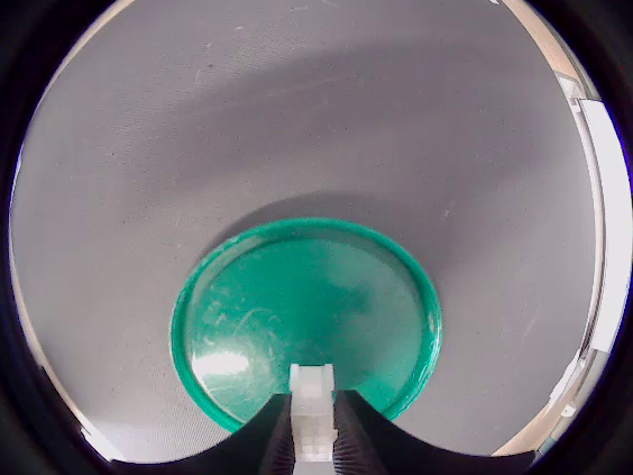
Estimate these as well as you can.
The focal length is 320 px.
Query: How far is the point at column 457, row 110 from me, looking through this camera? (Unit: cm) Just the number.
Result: 9.0
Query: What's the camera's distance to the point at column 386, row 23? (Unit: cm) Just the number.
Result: 8.2
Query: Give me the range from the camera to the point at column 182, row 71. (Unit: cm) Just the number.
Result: 7.5
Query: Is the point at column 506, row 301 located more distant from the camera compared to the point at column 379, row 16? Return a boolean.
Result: true
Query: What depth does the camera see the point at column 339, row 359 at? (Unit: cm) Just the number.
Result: 9.4
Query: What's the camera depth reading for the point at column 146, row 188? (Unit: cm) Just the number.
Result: 7.9
